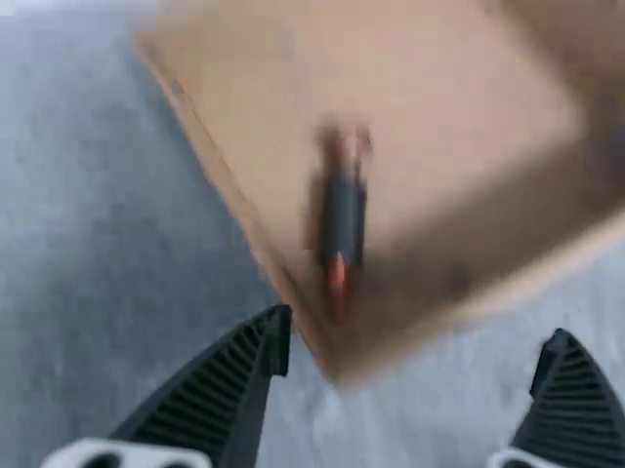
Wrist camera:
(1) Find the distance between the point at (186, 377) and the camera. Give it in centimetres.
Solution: About 9.0 centimetres.
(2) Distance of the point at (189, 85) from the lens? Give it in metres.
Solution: About 0.207 metres.
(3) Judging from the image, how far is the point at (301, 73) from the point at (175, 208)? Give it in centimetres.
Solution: About 8.4 centimetres.
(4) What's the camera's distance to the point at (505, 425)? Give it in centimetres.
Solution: About 16.2 centimetres.
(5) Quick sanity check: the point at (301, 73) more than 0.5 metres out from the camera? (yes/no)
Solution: No.
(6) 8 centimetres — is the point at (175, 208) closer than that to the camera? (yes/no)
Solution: No.
